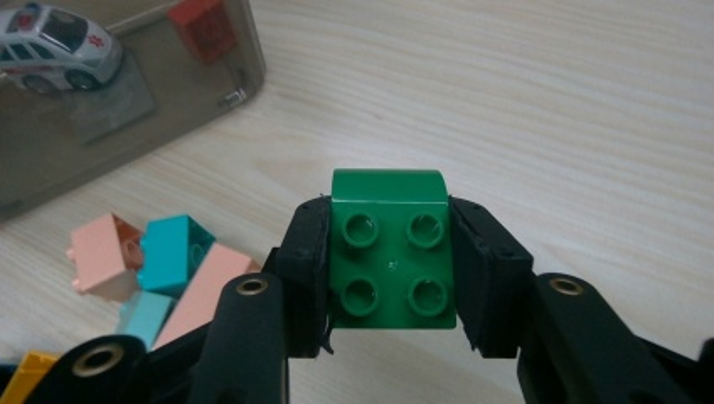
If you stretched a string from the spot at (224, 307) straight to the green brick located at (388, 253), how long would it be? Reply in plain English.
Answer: My estimate is 4.4cm.
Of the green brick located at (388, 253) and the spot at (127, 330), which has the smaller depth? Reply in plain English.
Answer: I'd say the green brick located at (388, 253).
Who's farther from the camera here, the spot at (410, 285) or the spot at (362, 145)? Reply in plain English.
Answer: The spot at (362, 145), by depth.
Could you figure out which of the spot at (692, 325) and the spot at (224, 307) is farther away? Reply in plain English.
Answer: That's the spot at (692, 325).
